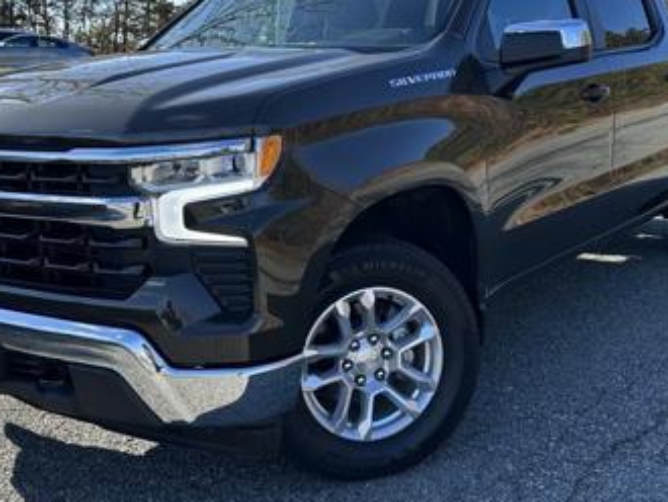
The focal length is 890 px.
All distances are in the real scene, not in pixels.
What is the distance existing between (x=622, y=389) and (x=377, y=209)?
1497 millimetres

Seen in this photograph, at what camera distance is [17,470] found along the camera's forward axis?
3.29 metres

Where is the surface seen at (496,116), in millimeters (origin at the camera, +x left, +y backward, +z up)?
(-641, -3494, 531)

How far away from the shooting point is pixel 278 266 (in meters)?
2.67

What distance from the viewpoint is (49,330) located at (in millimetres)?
2641

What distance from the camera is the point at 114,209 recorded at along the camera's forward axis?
256 centimetres

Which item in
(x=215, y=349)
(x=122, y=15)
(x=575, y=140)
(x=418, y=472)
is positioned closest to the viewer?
(x=215, y=349)

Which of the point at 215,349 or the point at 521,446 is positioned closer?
the point at 215,349

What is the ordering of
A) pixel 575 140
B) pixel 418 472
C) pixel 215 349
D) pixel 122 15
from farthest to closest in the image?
pixel 122 15
pixel 575 140
pixel 418 472
pixel 215 349

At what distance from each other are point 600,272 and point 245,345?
3.75m

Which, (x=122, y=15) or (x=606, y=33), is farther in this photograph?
(x=122, y=15)

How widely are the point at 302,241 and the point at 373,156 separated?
0.42 meters

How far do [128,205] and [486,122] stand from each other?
1520mm

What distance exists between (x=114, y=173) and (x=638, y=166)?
313cm

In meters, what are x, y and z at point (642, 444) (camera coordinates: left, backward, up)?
(-1.16, -3.44, -0.72)

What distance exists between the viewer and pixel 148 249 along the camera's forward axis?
8.46ft

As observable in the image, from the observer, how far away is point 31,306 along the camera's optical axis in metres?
2.72

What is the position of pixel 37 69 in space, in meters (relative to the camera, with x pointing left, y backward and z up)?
(1.20, -3.55, 0.73)

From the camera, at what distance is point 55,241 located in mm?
2692

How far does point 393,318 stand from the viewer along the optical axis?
3158mm

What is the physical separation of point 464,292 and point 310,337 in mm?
804

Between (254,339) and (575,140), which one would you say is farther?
(575,140)

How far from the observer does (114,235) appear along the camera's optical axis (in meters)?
2.60
